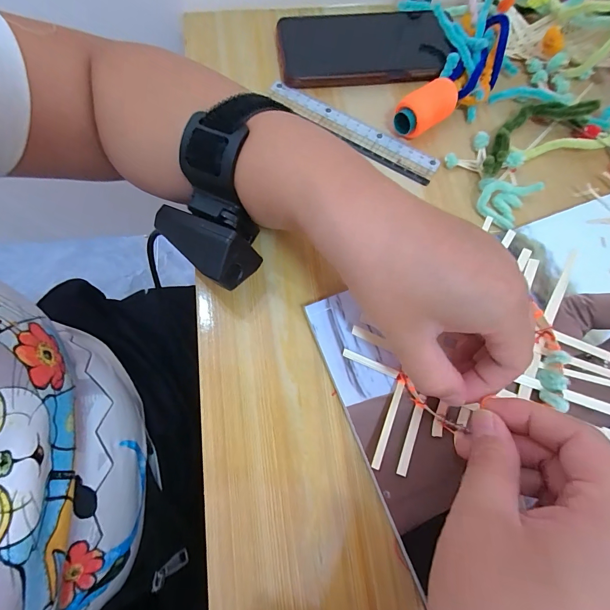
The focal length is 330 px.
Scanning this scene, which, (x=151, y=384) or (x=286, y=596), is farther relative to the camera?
(x=151, y=384)

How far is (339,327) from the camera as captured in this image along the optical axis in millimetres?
213

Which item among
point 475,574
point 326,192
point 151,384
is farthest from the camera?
point 151,384

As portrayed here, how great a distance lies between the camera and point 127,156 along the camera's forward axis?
20.7 cm

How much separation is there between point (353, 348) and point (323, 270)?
0.063 m

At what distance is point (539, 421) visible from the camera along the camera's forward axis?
14.9cm

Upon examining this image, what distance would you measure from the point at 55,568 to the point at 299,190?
240 millimetres

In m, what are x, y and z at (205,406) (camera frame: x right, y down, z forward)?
(-0.062, 0.063, 0.203)

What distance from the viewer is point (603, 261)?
0.237 metres

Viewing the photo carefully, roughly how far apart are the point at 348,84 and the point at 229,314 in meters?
0.231

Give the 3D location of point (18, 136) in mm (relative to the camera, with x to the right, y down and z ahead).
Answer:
(-166, -98, 188)

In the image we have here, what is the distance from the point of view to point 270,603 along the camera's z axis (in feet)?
0.572

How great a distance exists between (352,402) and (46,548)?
183 millimetres

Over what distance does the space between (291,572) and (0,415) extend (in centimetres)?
17.1

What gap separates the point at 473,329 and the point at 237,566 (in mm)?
178

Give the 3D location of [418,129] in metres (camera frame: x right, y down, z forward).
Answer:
(0.092, -0.142, 0.263)

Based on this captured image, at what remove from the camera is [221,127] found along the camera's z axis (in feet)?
0.550

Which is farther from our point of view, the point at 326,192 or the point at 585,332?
the point at 585,332

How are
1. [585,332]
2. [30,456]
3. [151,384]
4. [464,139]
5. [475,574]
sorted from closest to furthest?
[475,574] → [30,456] → [585,332] → [464,139] → [151,384]

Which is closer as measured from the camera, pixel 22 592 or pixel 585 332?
pixel 22 592

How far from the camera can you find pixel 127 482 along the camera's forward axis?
24.9cm

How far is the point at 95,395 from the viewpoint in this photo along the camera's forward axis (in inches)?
10.02

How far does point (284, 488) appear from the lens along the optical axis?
19.1 centimetres
